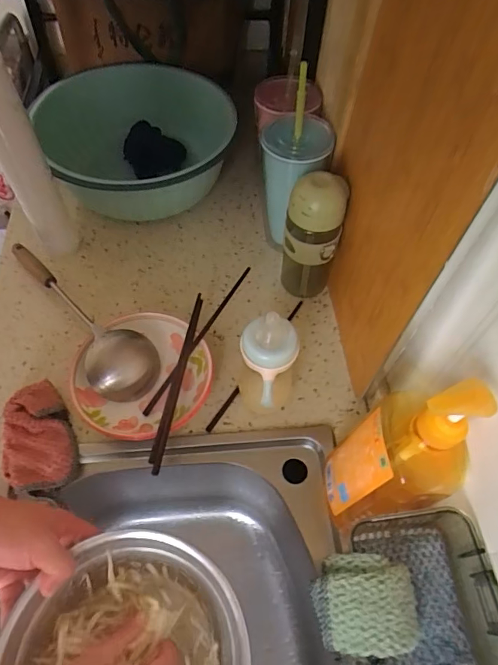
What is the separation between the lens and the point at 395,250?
0.47 m

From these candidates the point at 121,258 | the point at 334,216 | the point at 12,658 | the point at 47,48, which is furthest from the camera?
the point at 47,48

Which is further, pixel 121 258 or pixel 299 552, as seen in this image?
pixel 121 258

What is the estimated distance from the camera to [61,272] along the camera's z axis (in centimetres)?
70.4

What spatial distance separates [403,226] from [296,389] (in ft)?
0.85

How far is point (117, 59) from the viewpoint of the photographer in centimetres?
81.3

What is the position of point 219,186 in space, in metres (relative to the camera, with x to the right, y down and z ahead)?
(-0.054, -0.273, 0.840)

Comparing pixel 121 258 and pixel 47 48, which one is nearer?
pixel 121 258

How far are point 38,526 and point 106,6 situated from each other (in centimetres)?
75.2

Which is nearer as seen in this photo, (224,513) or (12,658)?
(12,658)

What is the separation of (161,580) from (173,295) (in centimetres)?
39.1

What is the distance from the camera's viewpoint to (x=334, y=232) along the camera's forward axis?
57.9 centimetres

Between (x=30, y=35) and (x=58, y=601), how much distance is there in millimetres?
957

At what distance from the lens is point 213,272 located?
2.358 ft

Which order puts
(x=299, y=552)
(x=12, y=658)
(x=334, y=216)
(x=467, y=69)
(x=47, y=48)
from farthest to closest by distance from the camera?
(x=47, y=48), (x=299, y=552), (x=334, y=216), (x=12, y=658), (x=467, y=69)

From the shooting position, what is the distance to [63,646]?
0.40 meters

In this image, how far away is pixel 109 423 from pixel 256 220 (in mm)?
419

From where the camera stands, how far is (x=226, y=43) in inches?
33.45

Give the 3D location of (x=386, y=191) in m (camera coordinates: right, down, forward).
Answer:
(0.149, -0.152, 0.485)

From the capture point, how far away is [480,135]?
318mm

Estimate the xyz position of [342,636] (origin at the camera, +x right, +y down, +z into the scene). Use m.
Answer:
(0.075, 0.242, 0.359)

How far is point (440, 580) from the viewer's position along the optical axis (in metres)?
0.40

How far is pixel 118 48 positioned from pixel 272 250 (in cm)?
45.3
